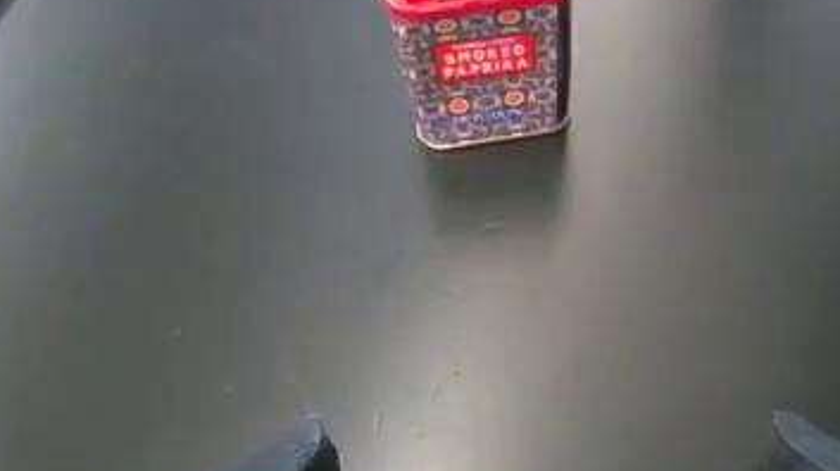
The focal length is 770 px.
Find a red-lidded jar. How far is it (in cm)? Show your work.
Position in the image: (479, 17)
Edges: (393, 36), (570, 10)
Apparent size = √((570 - 393)² + (36 - 10)²) = 179 px
Real size ≈ 6.3 cm
Depth = focal length · real size / apparent size = 770 · 6.3 / 179 = 27.1 cm
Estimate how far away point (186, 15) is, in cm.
38.2
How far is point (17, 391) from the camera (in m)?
0.307
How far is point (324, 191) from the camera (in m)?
0.331
